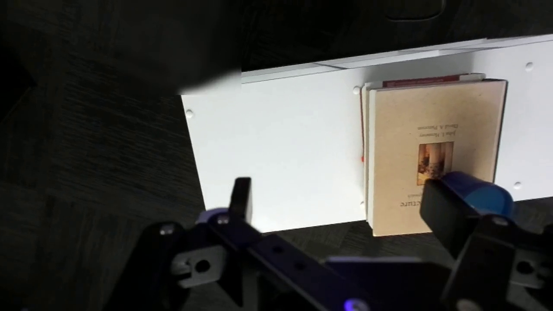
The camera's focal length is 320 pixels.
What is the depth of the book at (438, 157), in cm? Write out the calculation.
True size ≈ 19.7 cm
Edge pixels: (368, 157), (496, 158)
Size in pixels = sqrt((496 - 368)^2 + (158 - 157)^2) = 128 px
Distance from the camera = focal length * true size / size in pixels = 320 * 19.7 / 128 = 49.2 cm
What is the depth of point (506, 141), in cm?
58.5
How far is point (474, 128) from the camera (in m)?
0.48
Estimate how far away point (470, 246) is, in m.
0.09
